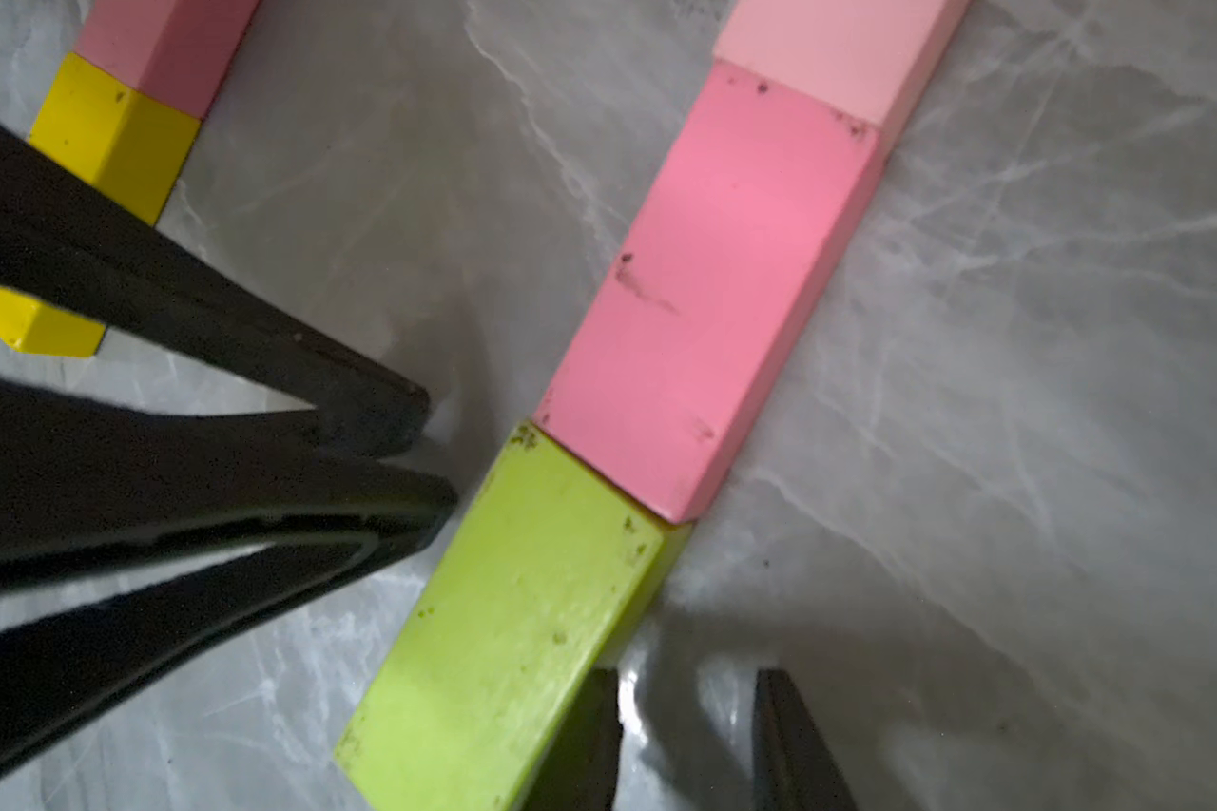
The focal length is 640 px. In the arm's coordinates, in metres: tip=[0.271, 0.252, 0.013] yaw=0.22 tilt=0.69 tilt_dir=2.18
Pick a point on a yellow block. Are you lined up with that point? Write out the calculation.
Yellow block: pixel (115, 128)
Where the gripper would land if lowered straight down: (703, 691)
Gap right in the picture ≈ -0.129 m
Gap up in the picture ≈ 0.100 m
Picture right, in the arm's axes = (cos(yaw), sin(yaw)) = (cos(0.22), sin(0.22)) = (0.976, 0.218)
Picture up, in the arm's axes = (-sin(yaw), cos(yaw)) = (-0.218, 0.976)
Move = gap right × picture right + gap up × picture up = -0.129 × (0.976, 0.218) + 0.100 × (-0.218, 0.976) = (-0.148, 0.069) m
Goal = tip + move = (0.271, 0.252) + (-0.148, 0.069) = (0.123, 0.321) m
Distance to move = √((-0.148)² + 0.069²) = 0.163 m
Lined up (within 0.02 m)? 0.163 ≥ 0.02, so no
